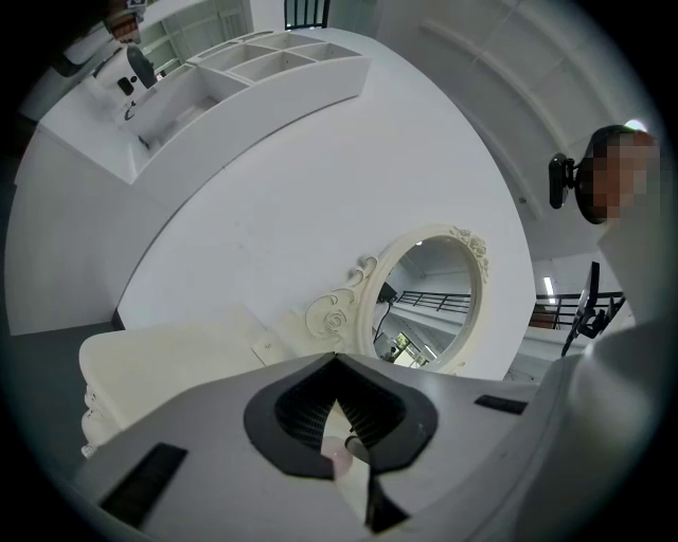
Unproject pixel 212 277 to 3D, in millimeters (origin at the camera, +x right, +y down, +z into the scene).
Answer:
(-440, 24, 471)

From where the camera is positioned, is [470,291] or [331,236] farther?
[470,291]

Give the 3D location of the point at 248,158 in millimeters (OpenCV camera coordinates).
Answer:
(-380, -476, 537)

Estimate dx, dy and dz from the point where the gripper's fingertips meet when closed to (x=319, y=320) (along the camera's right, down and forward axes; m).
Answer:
(-0.066, 0.095, 0.354)

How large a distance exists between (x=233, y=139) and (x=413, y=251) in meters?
0.827

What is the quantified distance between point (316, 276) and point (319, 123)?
0.725 m

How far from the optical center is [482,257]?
56.0 cm

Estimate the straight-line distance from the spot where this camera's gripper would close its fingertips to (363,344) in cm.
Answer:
41.2

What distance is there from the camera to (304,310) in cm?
46.4

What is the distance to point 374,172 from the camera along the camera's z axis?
1.909 feet

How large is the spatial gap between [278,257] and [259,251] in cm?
7.1

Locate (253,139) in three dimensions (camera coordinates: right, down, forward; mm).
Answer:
(-365, -567, 521)

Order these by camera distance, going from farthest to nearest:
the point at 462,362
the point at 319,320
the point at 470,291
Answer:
the point at 470,291
the point at 462,362
the point at 319,320

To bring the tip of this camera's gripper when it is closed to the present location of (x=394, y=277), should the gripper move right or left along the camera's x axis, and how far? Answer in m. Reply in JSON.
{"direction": "right", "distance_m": 0.187}

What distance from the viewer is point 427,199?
0.594 meters

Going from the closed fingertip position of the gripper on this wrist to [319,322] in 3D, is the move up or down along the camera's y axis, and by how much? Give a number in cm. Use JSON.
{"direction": "down", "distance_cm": 10.1}

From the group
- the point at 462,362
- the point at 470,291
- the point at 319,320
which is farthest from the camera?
the point at 470,291

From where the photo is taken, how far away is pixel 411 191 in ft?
1.933

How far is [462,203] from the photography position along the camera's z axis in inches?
24.54

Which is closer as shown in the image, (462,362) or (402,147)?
(462,362)

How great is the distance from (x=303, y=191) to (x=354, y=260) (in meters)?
0.317

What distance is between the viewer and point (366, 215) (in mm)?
551

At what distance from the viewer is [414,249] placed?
55.4 centimetres

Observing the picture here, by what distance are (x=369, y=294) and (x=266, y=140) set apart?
2.552 ft

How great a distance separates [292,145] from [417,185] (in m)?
0.561

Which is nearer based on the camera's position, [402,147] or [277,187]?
[277,187]

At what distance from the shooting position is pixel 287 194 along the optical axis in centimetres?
53.4
